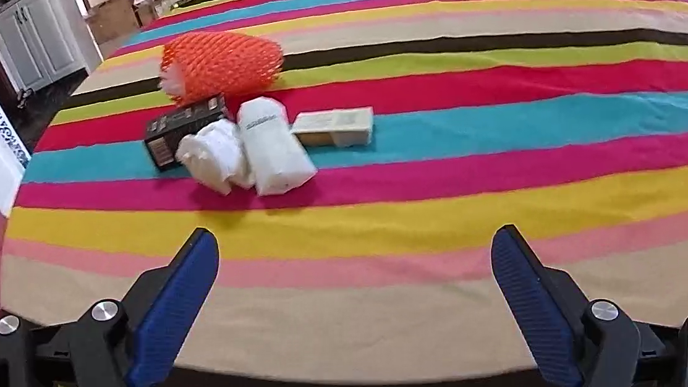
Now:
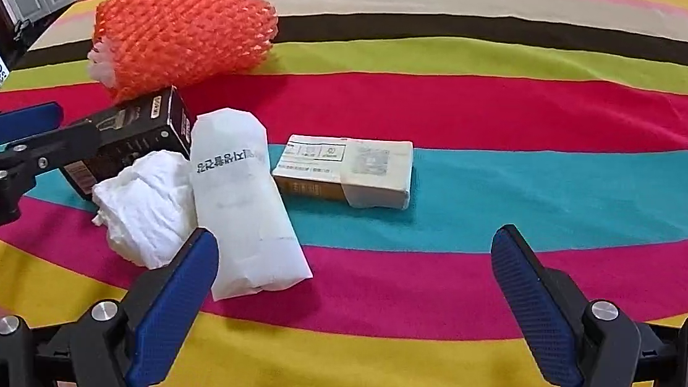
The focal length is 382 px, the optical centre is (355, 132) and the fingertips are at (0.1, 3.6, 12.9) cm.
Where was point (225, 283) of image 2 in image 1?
[266, 179]
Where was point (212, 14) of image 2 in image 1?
[243, 48]
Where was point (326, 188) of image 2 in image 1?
[323, 137]
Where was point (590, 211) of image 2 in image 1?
[492, 134]
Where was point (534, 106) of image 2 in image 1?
[455, 85]
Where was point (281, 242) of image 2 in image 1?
[301, 157]
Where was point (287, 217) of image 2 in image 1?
[301, 147]
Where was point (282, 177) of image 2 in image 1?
[297, 132]
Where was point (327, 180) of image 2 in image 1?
[322, 131]
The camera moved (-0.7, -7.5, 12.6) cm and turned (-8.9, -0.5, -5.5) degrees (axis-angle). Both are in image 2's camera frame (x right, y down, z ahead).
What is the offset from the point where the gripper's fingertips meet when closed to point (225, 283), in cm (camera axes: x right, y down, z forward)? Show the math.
Match in image 1: (266, 179)
Lens distortion: too large to triangulate
Depth by eye: about 14.2 cm
Right of the camera: about -5.4 cm
Down from the camera: about 6.2 cm
Offset = (right, down, depth) - fingertips = (-5.4, 6.2, 14.2) - (0.1, 3.6, 12.9) = (-5.5, 2.6, 1.3) cm
Would closing now pinch that exact spot? no
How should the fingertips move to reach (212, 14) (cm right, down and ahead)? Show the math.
Match in image 1: (243, 48)
Lens distortion: too large to triangulate
Depth by eye: about 22.4 cm
Right of the camera: about -9.1 cm
Down from the camera: about -7.5 cm
Offset = (right, down, depth) - fingertips = (-9.1, -7.5, 22.4) - (0.1, 3.6, 12.9) = (-9.2, -11.1, 9.5) cm
Would closing now pinch that exact spot? no
